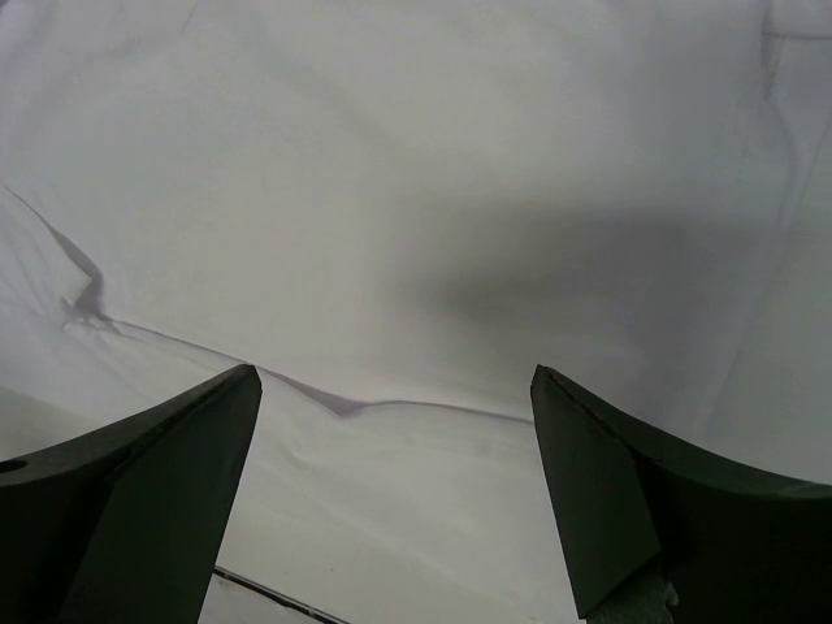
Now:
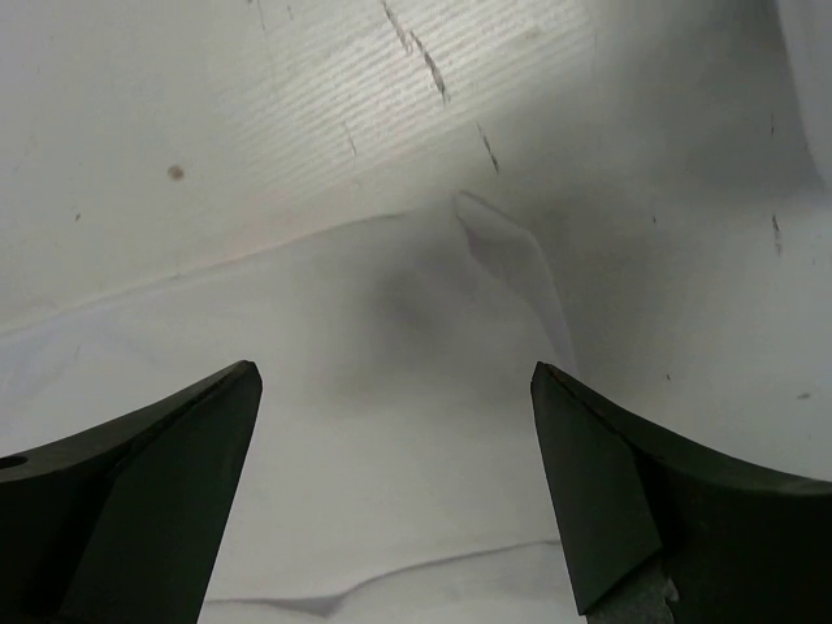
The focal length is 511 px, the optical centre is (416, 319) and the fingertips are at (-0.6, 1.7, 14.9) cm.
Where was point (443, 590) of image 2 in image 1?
[474, 441]
